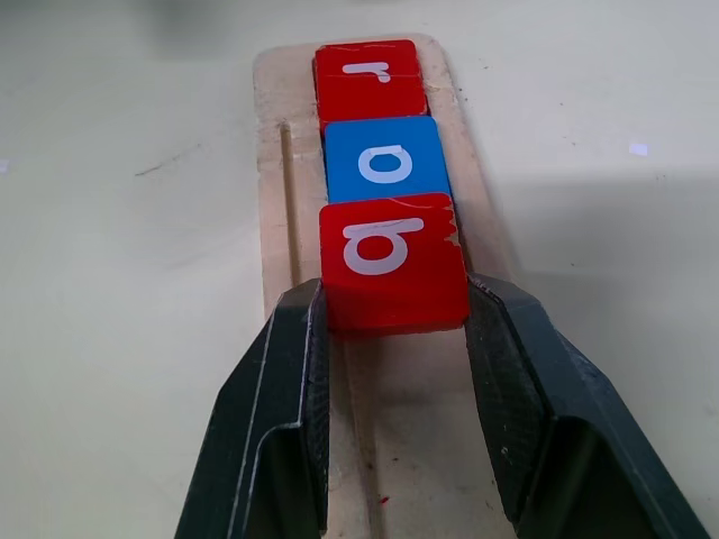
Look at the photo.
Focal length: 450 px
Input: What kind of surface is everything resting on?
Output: Everything is on a plain, pale surface with a few scuffs and specks.
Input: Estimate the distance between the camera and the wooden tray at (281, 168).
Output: about 12.9 centimetres
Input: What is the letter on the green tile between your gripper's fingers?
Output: The tile between my fingers is red, not green, and it has a white letter that looks like a 'b' turned on its side.
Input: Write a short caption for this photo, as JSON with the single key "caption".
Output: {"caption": "A robot gripper lining up letter tiles on a wooden holder"}
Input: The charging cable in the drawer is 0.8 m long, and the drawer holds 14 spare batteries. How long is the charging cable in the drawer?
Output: 0.8 m
